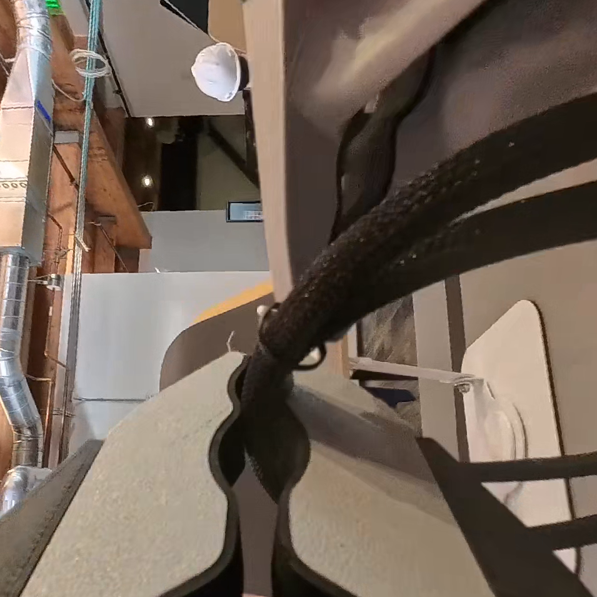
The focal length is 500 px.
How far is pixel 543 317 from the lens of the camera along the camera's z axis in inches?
16.31

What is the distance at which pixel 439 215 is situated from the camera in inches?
2.99

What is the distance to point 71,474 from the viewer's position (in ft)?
0.257

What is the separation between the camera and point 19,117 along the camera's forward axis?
3.897 meters

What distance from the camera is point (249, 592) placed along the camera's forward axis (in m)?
0.399

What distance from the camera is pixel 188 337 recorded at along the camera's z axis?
1.946 ft

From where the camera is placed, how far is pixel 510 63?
0.110 metres

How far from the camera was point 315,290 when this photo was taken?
0.085m

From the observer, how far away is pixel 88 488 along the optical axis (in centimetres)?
7.6
